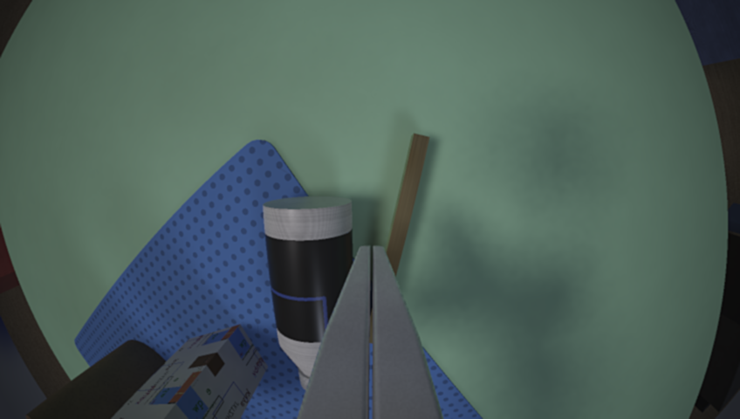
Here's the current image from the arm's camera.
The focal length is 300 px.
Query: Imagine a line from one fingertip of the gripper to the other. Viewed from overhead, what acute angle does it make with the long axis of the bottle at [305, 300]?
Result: ~89 deg
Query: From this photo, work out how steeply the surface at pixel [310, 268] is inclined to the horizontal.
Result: ~14 deg
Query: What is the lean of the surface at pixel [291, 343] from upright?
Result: ~66 deg
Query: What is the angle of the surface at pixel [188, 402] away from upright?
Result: ~0 deg
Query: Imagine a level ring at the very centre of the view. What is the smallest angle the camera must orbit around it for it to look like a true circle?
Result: ~10 deg
